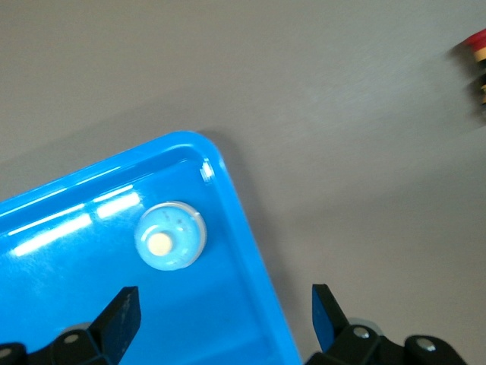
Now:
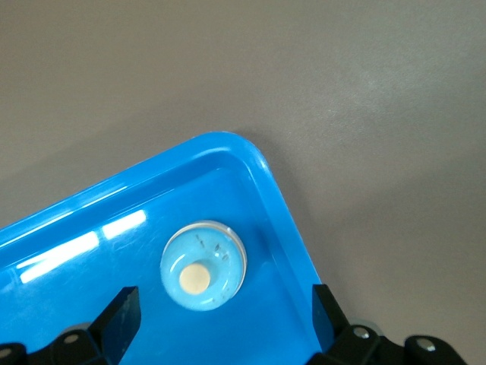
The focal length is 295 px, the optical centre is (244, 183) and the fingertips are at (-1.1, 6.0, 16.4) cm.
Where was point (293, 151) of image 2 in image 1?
[247, 149]
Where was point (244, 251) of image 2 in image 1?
[204, 227]
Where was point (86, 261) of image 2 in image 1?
[78, 229]
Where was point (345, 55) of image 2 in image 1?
[295, 73]
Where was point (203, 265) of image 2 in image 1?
[167, 234]
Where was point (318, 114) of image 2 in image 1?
[270, 120]
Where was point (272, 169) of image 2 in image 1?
[228, 165]
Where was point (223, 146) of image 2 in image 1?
[189, 143]
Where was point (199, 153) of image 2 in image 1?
[170, 147]
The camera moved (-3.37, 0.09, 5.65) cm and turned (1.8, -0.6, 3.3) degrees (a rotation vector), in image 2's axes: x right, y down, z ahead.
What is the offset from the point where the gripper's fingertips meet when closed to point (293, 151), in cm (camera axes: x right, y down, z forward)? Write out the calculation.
In image 1: (247, 149)
Lens distortion: small
Corrected for the turn = (247, 149) rotated by (-1.8, 0.6, -3.3) degrees = (248, 158)
Parallax in x = 248 − 293 = -45 px
Pixels from centre = 248 − 244 = 4 px
Depth = (focal length × move right − pixels from centre × move ahead) / parallax = (295 × (-3.37) − 4 × 5.65) / (-45) = (-994.15 − 22.6) / (-45) = -1016.75 / (-45) = 22.6 cm
Right of the camera = (x − centre x) × depth / focal length = (293 − 244) × 22.6 / 295 = 3.8 cm
Down from the camera = (y − centre y) × depth / focal length = (151 − 183) × 22.6 / 295 = -2.5 cm
From the fingertips = (right, down, depth) − fingertips = (3.8, -2.5, 22.6) − (-1.1, 6.0, 16.4) = (4.9, -8.5, 6.2) cm
Would closing now pinch that exact spot? no
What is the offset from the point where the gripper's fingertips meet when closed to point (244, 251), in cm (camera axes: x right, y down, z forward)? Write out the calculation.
In image 1: (204, 227)
Lens distortion: small
Corrected for the turn = (204, 227) rotated by (-1.8, 0.6, -3.3) degrees = (210, 239)
Parallax in x = 210 − 244 = -34 px
Pixels from centre = 210 − 244 = -34 px
Depth = (focal length × move right − pixels from centre × move ahead) / parallax = (295 × (-3.37) − (-34) × 5.65) / (-34) = (-994.15 − (-192.1)) / (-34) = -802.05 / (-34) = 23.6 cm
Right of the camera = (x − centre x) × depth / focal length = (244 − 244) × 23.6 / 295 = 0.0 cm
Down from the camera = (y − centre y) × depth / focal length = (251 − 183) × 23.6 / 295 = 5.4 cm
From the fingertips = (right, down, depth) − fingertips = (0.0, 5.4, 23.6) − (-1.1, 6.0, 16.4) = (1.1, -0.6, 7.2) cm
Would closing now pinch that exact spot? no
